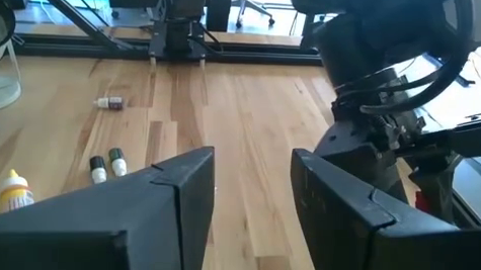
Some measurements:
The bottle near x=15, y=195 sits 35.9 centimeters from the gripper's fingertips.
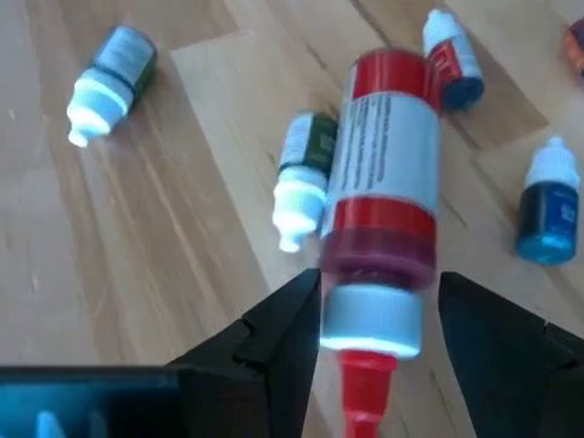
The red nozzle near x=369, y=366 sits 2.2 centimeters from the gripper's fingertips.
